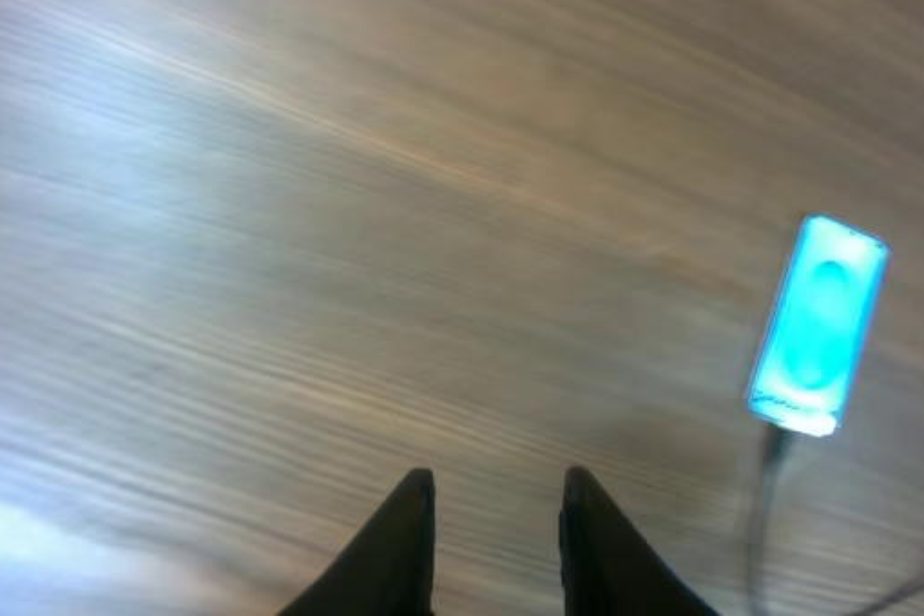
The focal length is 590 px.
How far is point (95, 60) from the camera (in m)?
0.30
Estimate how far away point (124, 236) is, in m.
0.31
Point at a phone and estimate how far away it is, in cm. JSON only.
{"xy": [830, 288], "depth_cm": 41.2}
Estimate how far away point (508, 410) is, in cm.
36.0
